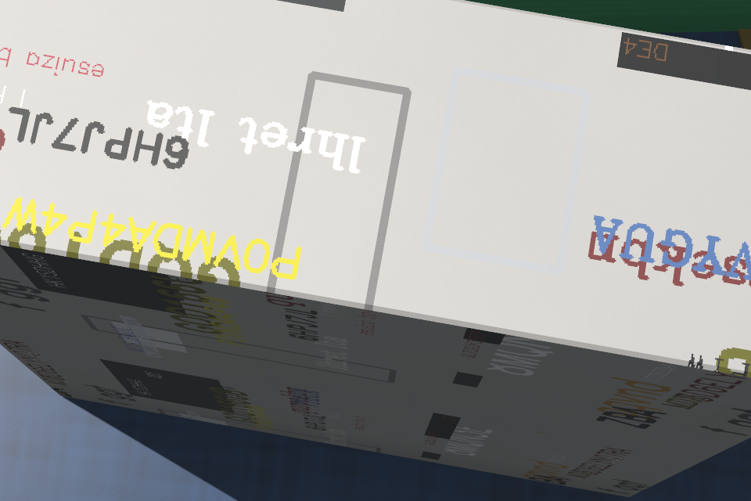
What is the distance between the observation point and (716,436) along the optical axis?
0.36 m

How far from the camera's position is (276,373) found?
1.267ft

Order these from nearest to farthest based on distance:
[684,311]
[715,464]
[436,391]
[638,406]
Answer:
1. [684,311]
2. [638,406]
3. [436,391]
4. [715,464]

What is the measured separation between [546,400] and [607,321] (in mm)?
66

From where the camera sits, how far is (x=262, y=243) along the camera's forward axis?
29.4cm

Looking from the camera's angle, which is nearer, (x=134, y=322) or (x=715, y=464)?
(x=134, y=322)

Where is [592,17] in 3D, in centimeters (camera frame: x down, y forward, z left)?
(-7.2, 52.5, -6.7)

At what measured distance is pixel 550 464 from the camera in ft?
1.51

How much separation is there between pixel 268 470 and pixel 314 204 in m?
0.23

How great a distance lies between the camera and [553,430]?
0.40m

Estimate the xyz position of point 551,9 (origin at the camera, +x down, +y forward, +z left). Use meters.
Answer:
(-0.073, 0.517, -0.054)

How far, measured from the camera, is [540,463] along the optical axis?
0.46m

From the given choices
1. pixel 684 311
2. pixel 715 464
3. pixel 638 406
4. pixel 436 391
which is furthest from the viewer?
pixel 715 464

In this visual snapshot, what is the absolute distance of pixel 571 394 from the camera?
341 millimetres

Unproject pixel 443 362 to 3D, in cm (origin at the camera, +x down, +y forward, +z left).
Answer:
(2.2, 33.2, -1.3)

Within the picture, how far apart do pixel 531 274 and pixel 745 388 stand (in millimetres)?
45

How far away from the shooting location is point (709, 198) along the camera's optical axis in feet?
0.98

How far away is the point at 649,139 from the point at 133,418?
25.2 centimetres

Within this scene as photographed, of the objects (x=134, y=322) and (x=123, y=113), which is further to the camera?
(x=134, y=322)

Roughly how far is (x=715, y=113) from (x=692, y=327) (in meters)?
0.04

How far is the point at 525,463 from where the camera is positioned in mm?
470

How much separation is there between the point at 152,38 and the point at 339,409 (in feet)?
0.50
